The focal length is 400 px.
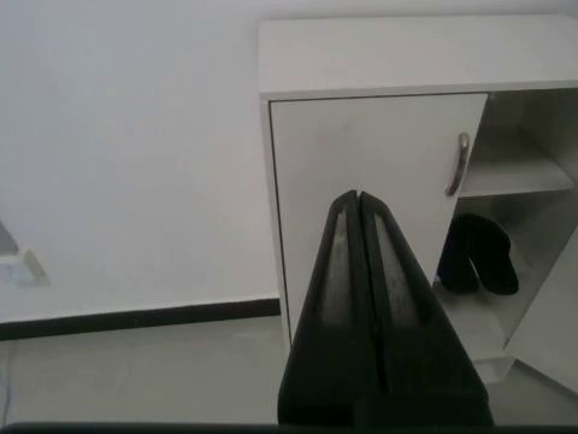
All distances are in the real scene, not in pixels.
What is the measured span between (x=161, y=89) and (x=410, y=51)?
18.65 inches

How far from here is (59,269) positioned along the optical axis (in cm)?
108.0

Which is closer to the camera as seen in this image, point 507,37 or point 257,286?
point 507,37

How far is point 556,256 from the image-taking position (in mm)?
743

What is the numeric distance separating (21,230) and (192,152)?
47.2 cm

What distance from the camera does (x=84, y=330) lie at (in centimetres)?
124.1

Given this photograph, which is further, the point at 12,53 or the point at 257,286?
the point at 257,286

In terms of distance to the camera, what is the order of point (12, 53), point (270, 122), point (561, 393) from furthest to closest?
point (561, 393) > point (12, 53) > point (270, 122)

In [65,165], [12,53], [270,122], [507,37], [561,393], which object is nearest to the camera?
[270,122]

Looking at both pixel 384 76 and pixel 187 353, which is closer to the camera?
pixel 384 76

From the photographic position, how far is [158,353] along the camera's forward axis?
1.193 metres

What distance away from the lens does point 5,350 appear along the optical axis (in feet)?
4.051

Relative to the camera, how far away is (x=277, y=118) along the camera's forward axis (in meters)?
0.470

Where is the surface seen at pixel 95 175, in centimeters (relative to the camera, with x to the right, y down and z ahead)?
(-41.6, -9.0, 89.5)

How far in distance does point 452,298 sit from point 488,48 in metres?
0.716

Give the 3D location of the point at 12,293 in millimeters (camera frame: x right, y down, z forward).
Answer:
(-743, 208, 1129)

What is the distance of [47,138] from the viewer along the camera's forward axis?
2.732ft

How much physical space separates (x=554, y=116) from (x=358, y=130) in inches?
20.45

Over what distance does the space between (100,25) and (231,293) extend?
754 mm

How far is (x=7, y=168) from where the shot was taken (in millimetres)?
874

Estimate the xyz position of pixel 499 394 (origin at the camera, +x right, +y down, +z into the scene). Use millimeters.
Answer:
(591, 500, 1042)

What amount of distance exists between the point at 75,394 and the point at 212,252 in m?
0.553

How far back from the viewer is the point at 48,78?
2.483 feet
